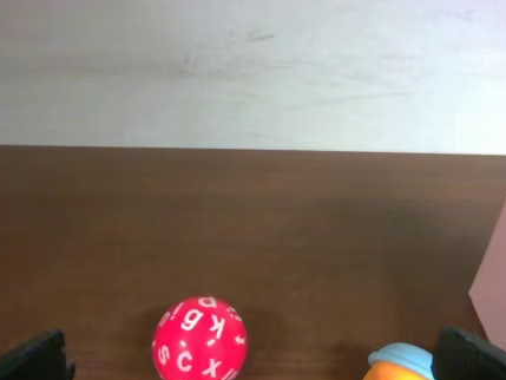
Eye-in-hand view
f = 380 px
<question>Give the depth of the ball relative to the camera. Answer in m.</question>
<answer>around 0.239 m</answer>
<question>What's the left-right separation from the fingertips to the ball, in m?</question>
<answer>left: 0.034 m</answer>
